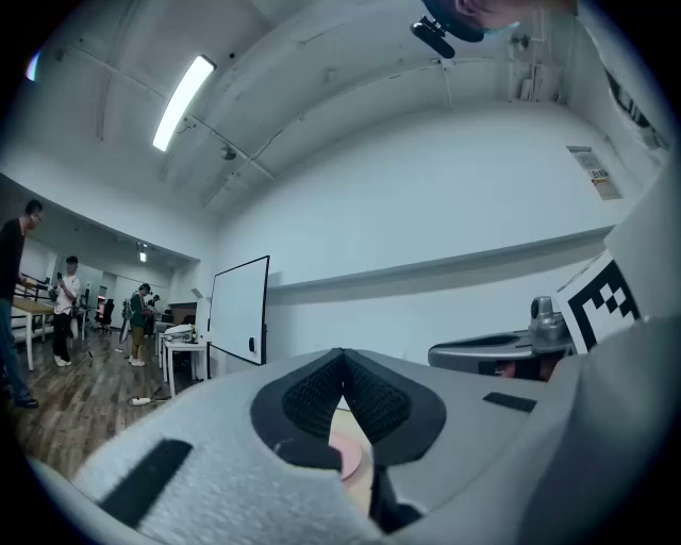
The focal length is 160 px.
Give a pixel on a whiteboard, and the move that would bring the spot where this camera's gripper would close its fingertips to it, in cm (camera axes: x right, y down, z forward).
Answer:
(242, 310), offset (-90.4, 31.1, 122.4)

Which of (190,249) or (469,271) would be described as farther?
(190,249)

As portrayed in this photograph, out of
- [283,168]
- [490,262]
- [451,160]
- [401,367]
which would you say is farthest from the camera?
[283,168]

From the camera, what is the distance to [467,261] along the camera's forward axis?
0.872 meters

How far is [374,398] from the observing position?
0.072m

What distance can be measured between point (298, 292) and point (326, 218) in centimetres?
70.9

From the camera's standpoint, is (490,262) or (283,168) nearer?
(490,262)

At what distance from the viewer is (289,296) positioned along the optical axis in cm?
150.6

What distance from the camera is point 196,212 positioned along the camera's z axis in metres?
2.301

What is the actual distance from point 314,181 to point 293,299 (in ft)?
4.038

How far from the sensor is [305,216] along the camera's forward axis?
4.768 ft

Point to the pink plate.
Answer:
[351, 452]

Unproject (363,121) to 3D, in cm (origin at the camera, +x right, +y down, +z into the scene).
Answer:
(26.5, -164.6, 139.1)

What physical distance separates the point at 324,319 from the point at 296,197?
4.259 ft

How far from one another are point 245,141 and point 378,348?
2.638m

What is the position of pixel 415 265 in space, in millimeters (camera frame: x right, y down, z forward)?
(463, -32, 926)

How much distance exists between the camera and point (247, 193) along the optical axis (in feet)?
7.619

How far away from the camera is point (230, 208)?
2617 millimetres

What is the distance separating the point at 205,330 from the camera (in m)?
2.020
